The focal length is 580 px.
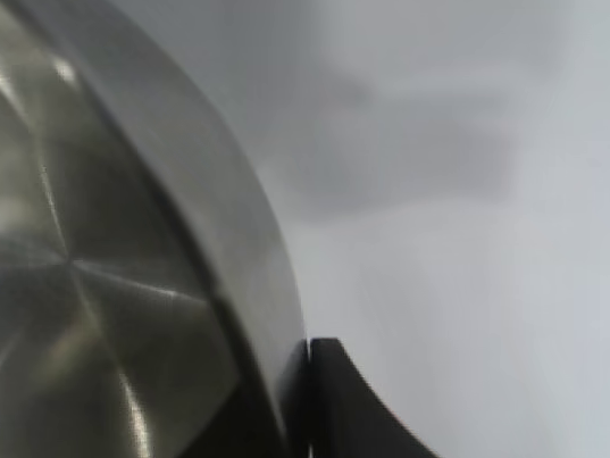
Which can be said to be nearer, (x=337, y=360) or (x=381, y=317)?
(x=337, y=360)

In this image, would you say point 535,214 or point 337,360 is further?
point 535,214

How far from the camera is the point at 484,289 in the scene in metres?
0.207

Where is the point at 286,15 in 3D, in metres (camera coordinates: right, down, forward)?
(-0.007, -0.078, 0.215)

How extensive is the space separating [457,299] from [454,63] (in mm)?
82

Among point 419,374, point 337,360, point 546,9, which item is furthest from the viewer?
point 419,374

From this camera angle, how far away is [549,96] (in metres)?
0.192

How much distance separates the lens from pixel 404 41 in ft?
0.668

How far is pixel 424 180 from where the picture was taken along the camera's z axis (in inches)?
8.18

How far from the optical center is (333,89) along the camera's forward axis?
0.214 m

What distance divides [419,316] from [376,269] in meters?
0.023

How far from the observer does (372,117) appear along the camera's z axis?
8.30 inches

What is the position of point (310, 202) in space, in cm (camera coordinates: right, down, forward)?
(0.2, -1.0, 22.2)

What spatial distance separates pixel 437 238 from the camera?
8.24 inches

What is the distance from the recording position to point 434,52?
201 mm

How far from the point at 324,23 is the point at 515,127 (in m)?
0.076
